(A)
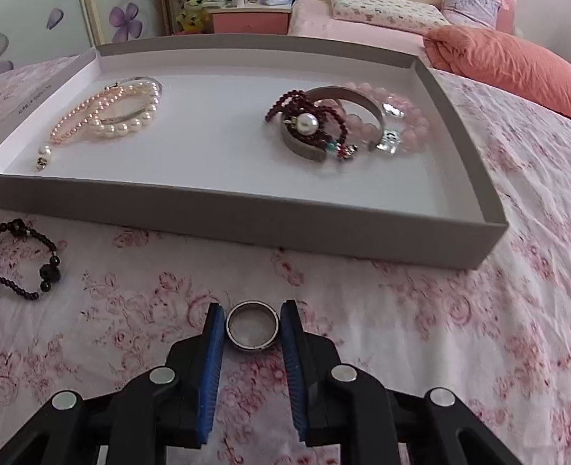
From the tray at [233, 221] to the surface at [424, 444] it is 11 cm.
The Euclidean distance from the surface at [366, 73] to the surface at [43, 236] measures 28 cm.
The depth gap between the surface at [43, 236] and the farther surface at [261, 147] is 5 cm.
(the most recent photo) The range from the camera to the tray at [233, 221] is 14 cm.
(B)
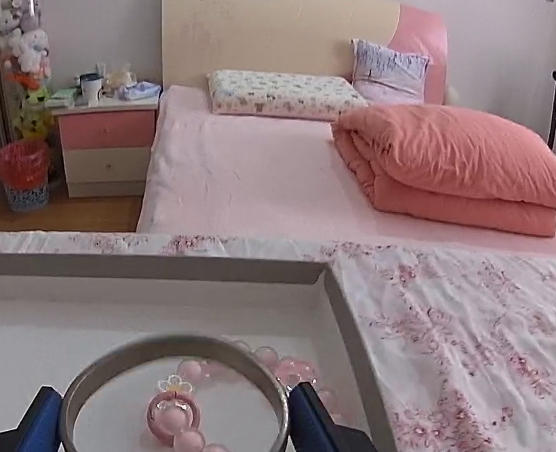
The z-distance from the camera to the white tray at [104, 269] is 22 cm.
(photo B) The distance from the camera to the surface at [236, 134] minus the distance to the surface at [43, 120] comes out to -28 cm.
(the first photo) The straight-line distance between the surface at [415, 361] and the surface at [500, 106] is 31 cm.
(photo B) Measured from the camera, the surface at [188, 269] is 23 cm away.
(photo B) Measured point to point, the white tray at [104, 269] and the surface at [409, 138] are 94 cm apart.
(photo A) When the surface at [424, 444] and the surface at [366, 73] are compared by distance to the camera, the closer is the surface at [424, 444].
